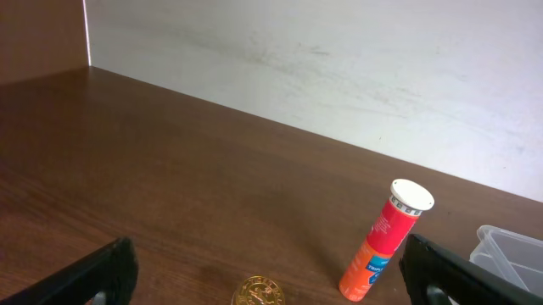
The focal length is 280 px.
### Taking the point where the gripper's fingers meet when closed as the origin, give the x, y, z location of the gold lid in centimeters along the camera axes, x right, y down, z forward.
(-1.2, 9.8, 16.5)

